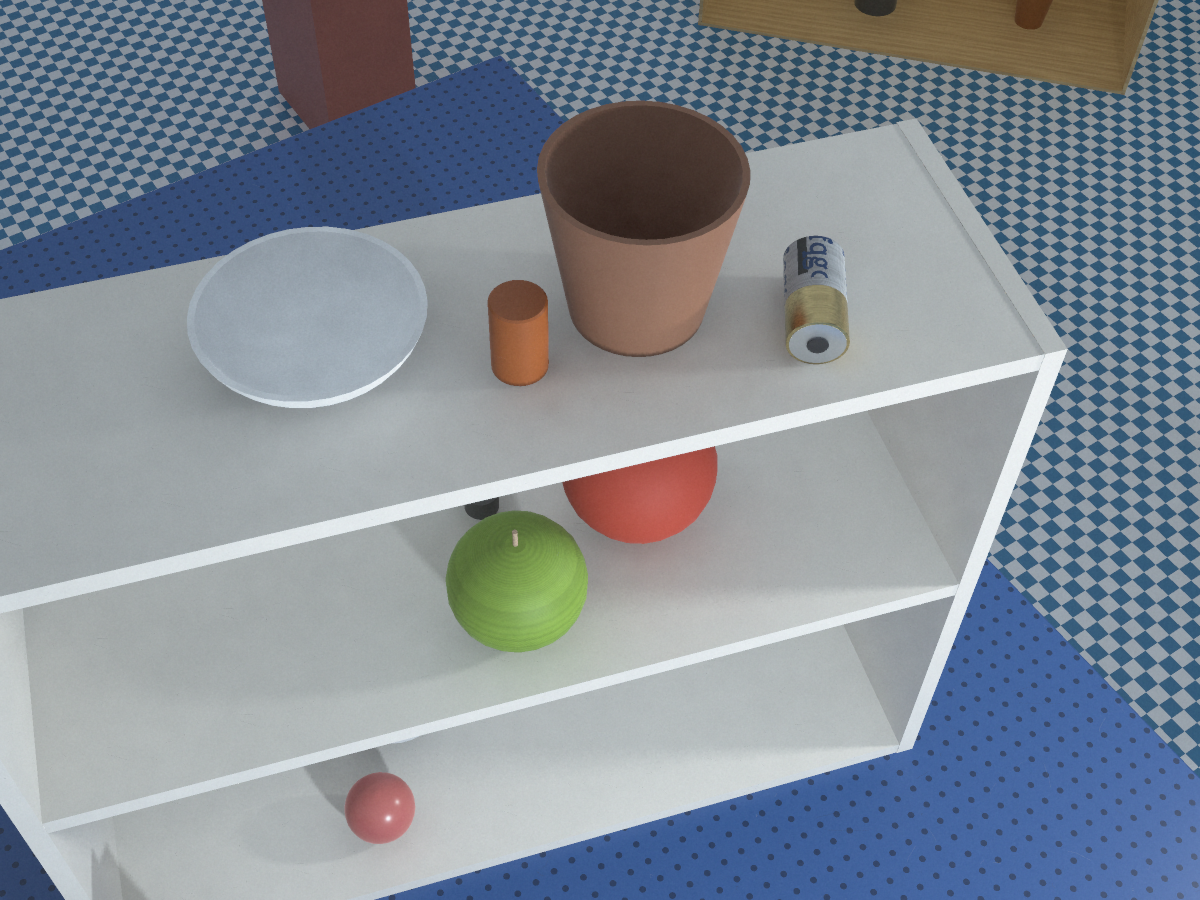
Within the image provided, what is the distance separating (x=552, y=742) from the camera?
3.006 ft

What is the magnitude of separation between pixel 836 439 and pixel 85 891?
0.451m

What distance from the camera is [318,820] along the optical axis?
0.883m

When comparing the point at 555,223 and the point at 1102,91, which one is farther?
the point at 1102,91

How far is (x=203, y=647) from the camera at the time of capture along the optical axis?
2.459ft

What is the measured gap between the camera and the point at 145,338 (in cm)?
63.7

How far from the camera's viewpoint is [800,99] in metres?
2.382

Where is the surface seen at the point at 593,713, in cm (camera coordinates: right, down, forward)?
(-0.4, 16.0, 92.9)

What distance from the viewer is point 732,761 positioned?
0.911 m

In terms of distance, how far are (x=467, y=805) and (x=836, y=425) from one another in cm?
30.7

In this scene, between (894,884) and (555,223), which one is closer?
(555,223)

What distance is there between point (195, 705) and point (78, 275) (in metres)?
0.540

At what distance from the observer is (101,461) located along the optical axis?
23.51 inches

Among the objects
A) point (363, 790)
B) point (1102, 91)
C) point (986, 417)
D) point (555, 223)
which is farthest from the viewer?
point (1102, 91)

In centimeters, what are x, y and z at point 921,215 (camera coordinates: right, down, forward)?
(14.5, -10.6, 69.1)

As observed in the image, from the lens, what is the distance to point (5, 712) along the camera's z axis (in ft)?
2.200

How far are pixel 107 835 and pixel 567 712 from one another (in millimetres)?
272
